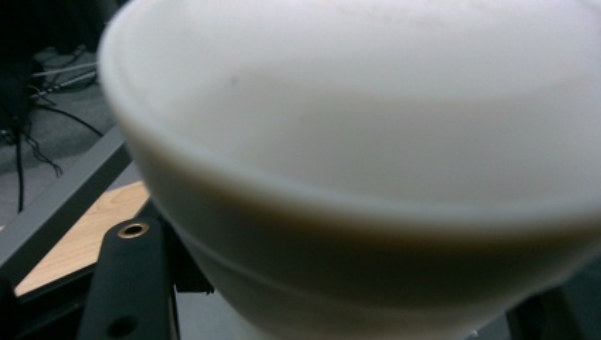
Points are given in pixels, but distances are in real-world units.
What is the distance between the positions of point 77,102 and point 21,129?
10.04 inches

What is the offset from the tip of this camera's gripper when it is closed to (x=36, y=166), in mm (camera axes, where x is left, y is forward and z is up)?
(1046, 1083, 17)

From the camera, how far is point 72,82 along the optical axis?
1519mm

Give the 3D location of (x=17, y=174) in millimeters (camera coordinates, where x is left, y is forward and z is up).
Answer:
(1081, 1166, -18)

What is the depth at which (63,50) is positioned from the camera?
1650 mm

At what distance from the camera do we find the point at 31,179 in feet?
3.792

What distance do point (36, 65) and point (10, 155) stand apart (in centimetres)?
60.3

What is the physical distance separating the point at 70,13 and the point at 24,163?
2.826ft

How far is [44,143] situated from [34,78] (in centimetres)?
45.3

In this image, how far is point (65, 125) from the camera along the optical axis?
134.7cm

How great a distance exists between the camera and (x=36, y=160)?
121.2 centimetres

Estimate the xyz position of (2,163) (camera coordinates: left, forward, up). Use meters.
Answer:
(1.169, 1.197, 0.026)

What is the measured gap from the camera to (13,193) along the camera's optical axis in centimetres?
111.4

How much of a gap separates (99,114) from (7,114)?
306 mm

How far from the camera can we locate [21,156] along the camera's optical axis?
1222mm

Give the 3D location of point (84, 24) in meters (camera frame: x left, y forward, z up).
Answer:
(1.144, 1.613, 0.770)

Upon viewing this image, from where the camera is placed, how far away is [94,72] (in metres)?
1.567

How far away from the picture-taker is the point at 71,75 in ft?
5.056

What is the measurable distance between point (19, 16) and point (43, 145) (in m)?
0.762
